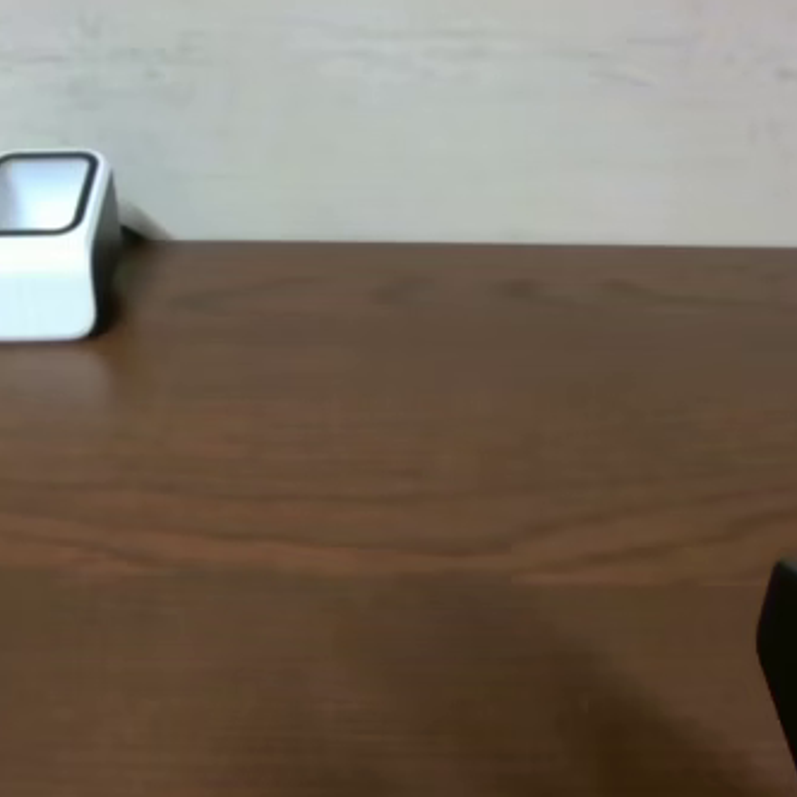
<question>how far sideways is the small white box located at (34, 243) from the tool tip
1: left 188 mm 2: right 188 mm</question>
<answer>1: left 188 mm</answer>
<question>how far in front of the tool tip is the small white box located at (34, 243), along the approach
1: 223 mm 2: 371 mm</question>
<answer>2: 371 mm</answer>
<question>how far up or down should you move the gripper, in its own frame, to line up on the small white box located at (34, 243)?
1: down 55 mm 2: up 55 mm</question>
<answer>1: down 55 mm</answer>
